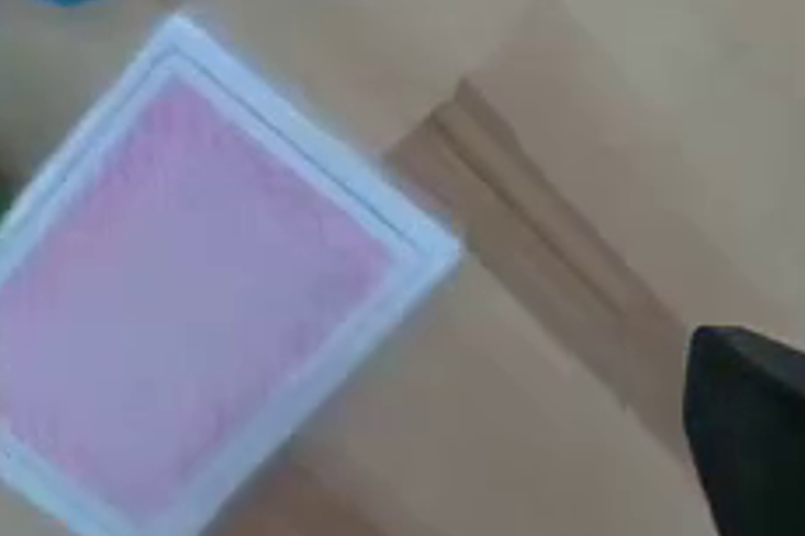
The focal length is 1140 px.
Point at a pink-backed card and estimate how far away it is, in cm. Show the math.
Pixel: (176, 299)
Endpoints: (26, 188), (305, 422)
Size in the image = √((305 - 26)² + (422 - 188)²) = 364 px
Physical size ≈ 6.7 cm
Distance from the camera = focal length · physical size / size in the image = 1140 · 6.7 / 364 = 21.0 cm
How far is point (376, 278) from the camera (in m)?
0.20
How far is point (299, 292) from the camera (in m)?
0.20
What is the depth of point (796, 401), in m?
0.09
